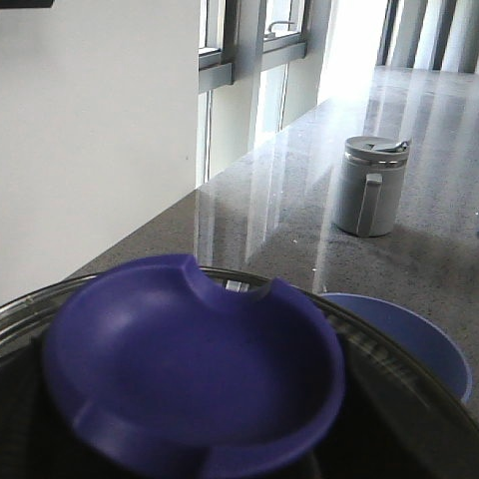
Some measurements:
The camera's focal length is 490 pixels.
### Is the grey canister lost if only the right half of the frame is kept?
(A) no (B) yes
(A) no

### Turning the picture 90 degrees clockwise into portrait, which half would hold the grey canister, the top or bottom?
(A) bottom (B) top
(A) bottom

